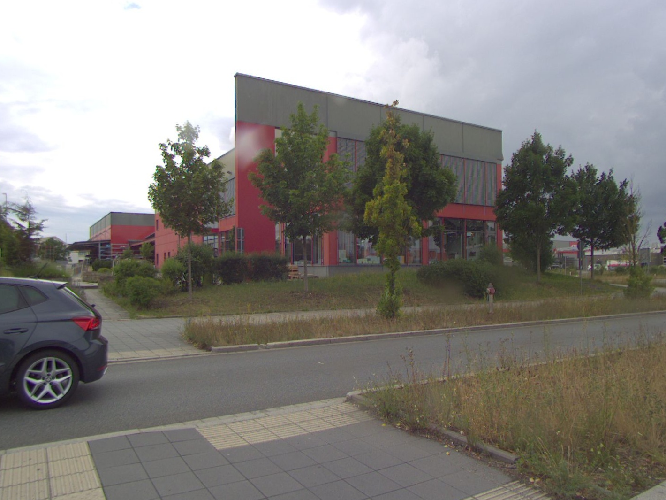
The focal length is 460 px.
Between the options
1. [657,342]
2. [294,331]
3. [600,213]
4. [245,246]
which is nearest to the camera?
[657,342]

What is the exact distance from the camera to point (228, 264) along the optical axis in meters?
23.4

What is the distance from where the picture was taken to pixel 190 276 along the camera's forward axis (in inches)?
820

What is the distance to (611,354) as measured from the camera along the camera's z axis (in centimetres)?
676

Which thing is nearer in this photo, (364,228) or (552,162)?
(364,228)

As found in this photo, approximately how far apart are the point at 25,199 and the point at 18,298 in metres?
19.2

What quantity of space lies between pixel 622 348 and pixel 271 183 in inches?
519

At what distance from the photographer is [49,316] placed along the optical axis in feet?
15.9

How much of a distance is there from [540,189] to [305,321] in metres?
22.8

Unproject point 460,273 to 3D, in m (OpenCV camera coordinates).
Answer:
(6.35, 1.12, 23.90)

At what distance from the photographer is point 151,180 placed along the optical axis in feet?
53.5

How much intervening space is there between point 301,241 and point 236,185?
789cm

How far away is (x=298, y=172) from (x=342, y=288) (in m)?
5.59

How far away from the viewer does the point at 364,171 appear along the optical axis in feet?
69.8

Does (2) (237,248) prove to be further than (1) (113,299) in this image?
Yes

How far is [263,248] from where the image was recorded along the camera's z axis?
81.9ft

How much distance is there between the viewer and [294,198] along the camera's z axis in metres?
17.9

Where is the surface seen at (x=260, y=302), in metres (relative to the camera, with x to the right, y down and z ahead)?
(-2.74, 1.87, 17.06)

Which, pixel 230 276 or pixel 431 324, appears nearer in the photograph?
pixel 431 324

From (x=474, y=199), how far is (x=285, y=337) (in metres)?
30.6

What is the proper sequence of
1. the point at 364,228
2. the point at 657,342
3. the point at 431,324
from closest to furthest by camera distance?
the point at 657,342, the point at 431,324, the point at 364,228

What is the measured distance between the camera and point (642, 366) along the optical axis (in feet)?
21.4

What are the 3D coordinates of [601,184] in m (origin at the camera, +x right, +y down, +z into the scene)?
(18.76, -4.43, 34.58)
